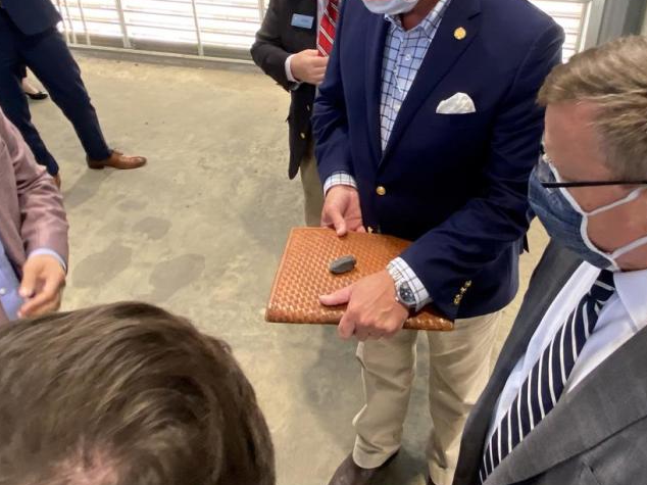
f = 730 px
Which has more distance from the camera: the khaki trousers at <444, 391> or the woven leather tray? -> khaki trousers
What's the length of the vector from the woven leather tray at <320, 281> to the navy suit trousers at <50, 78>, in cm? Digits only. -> 201
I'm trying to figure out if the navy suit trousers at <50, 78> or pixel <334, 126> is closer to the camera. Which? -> pixel <334, 126>
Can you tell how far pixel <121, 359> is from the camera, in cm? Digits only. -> 78
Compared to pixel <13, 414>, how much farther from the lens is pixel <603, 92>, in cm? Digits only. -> 33
